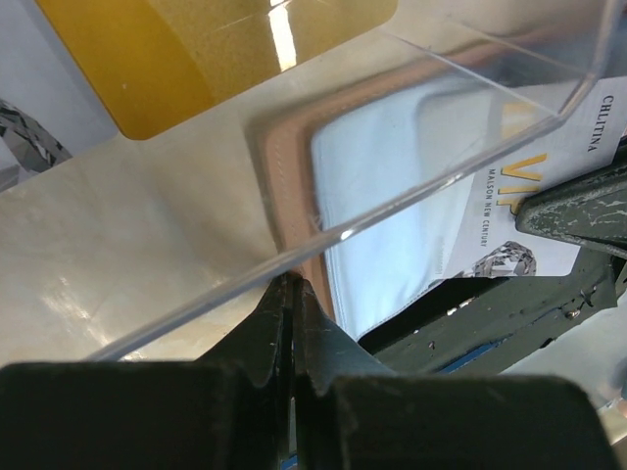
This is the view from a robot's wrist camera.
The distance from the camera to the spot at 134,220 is 11 cm.
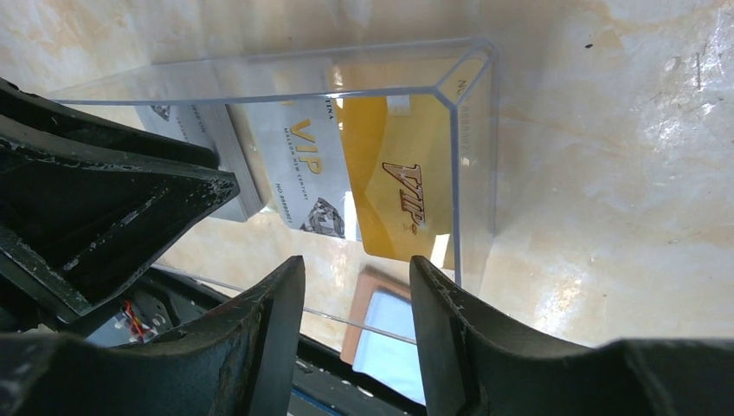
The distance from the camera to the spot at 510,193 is 16 cm.
